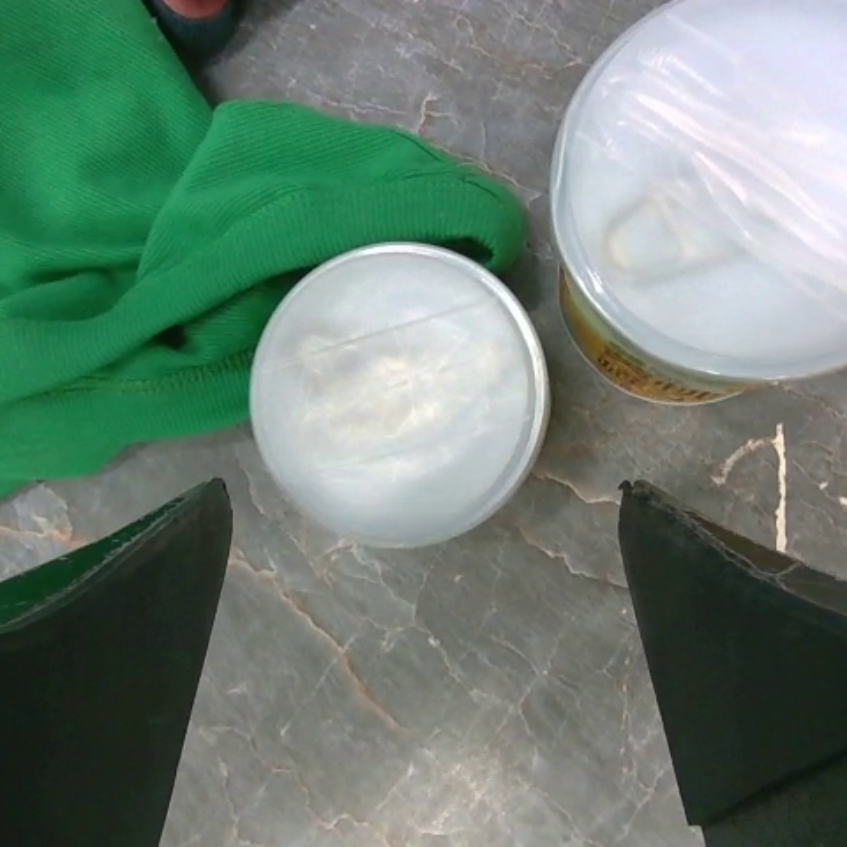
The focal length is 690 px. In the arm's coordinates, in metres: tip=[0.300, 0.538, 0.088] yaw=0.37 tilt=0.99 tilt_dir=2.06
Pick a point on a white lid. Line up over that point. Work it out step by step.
White lid: at (401, 380)
Where the gripper would land: (421, 503)
Gap right in the picture ~ -0.003 m
Gap up in the picture ~ 0.027 m
Picture right, in the arm's axes = (cos(yaw), sin(yaw)) = (cos(0.37), sin(0.37)) = (0.932, 0.362)
Picture up, in the arm's axes = (-sin(yaw), cos(yaw)) = (-0.362, 0.932)
Move = gap right * picture right + gap up * picture up = -0.003 * (0.932, 0.362) + 0.027 * (-0.362, 0.932) = (-0.013, 0.024) m
Target = tip + move = (0.300, 0.538) + (-0.013, 0.024) = (0.287, 0.562) m
Distance to move = sqrt((-0.013)**2 + 0.024**2) = 0.027 m
Lined up before moving (within 0.02 m)? 0.027 >= 0.02, so no
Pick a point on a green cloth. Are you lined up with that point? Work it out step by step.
Green cloth: at (67, 210)
Where the gripper would land: (421, 503)
Gap right in the picture ~ -0.117 m
Gap up in the picture ~ 0.088 m
Picture right, in the arm's axes = (cos(yaw), sin(yaw)) = (cos(0.37), sin(0.37)) = (0.932, 0.362)
Picture up, in the arm's axes = (-sin(yaw), cos(yaw)) = (-0.362, 0.932)
Move = gap right * picture right + gap up * picture up = -0.117 * (0.932, 0.362) + 0.088 * (-0.362, 0.932) = (-0.141, 0.040) m
Target = tip + move = (0.300, 0.538) + (-0.141, 0.040) = (0.159, 0.578) m
Distance to move = sqrt((-0.141)**2 + 0.040**2) = 0.147 m
Lined up (within 0.02 m)? 0.147 >= 0.02, so no
